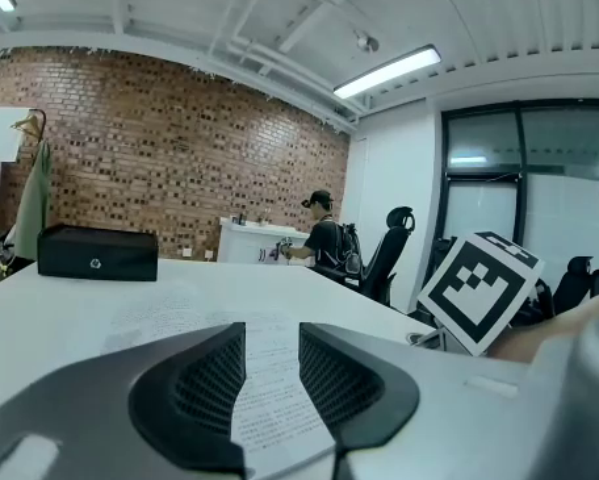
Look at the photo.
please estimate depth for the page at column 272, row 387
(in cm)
17
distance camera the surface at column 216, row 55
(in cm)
162
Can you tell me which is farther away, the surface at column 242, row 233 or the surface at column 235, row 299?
surface at column 242, row 233
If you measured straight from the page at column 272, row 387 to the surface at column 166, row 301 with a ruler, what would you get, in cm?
22
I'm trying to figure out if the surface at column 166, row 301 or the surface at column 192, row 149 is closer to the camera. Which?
surface at column 166, row 301
